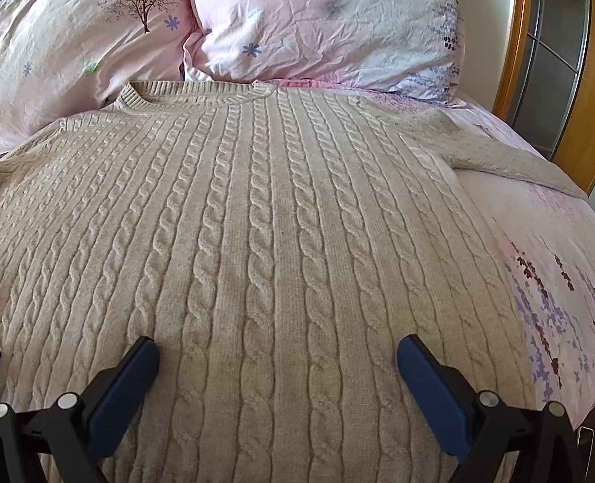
In this photo, of the spot at pixel (136,61) and the spot at pixel (306,404), the one closer to the camera is the spot at pixel (306,404).
The extra depth of the spot at pixel (422,50) over the spot at pixel (441,421) is 27 cm.
The Euclidean distance from the spot at pixel (121,371) to the spot at pixel (441,421) measures 10 cm.
In the real scene, the spot at pixel (136,61) and the spot at pixel (527,236) are separated by 50 cm, point to point.
